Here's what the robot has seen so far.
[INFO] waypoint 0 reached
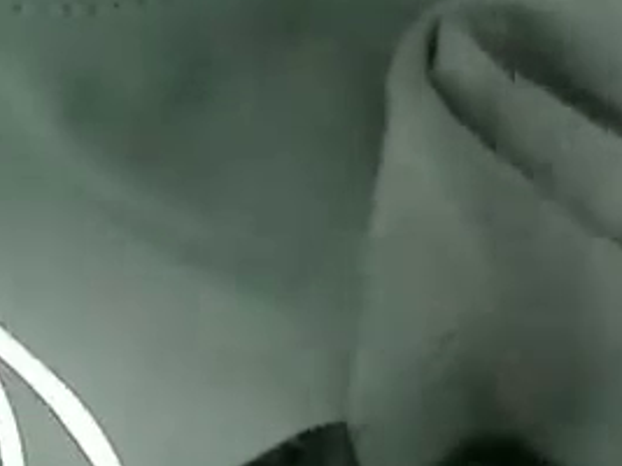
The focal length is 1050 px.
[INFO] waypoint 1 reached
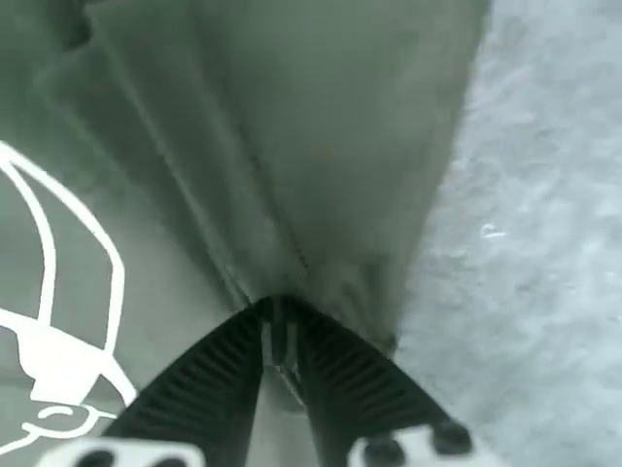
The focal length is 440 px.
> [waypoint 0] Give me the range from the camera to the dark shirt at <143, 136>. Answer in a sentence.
The camera is 14.1 cm from the dark shirt at <143, 136>.
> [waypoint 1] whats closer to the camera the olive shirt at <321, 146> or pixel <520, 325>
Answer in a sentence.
It's the olive shirt at <321, 146>.
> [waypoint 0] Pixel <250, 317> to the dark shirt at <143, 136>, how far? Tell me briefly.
Around 2.8 cm.
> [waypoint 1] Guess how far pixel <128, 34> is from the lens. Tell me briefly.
About 10.4 cm from the camera.
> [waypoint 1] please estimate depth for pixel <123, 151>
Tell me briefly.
Around 11.5 cm.
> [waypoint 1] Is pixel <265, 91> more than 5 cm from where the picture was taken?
yes
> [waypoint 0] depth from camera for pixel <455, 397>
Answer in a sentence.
I'd estimate 12.9 cm.
